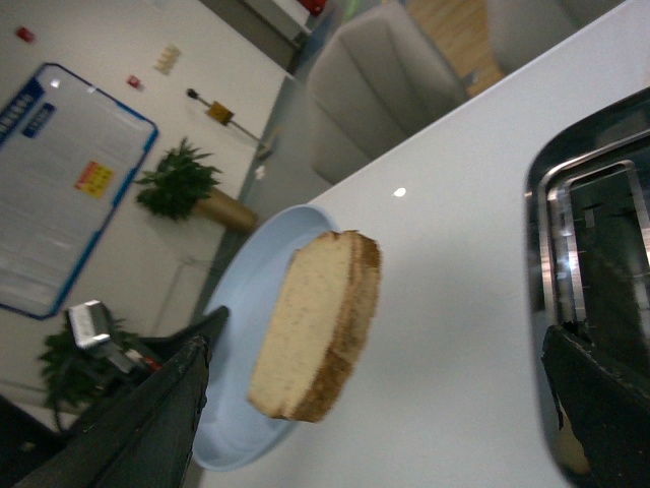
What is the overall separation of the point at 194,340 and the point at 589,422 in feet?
0.294

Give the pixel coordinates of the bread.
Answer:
(315,325)

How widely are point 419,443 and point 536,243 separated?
12.81 inches

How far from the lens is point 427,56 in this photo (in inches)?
32.00

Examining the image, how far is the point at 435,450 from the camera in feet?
1.525

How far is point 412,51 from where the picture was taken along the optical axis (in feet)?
2.719

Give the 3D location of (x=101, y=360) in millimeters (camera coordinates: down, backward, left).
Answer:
(92, -329, 185)

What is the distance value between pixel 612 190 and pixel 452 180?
40.6cm

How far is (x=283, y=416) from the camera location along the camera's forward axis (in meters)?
0.177

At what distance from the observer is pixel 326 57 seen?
991mm

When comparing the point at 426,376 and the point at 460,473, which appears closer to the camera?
the point at 460,473

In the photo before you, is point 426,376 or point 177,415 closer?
point 177,415

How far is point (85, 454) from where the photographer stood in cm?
6.4

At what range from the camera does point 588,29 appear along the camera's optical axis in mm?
571

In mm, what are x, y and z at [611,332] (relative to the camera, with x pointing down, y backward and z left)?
(46, -220, -157)

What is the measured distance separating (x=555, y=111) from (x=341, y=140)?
2.032 feet

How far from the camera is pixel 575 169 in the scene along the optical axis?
269mm

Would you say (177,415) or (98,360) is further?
(98,360)
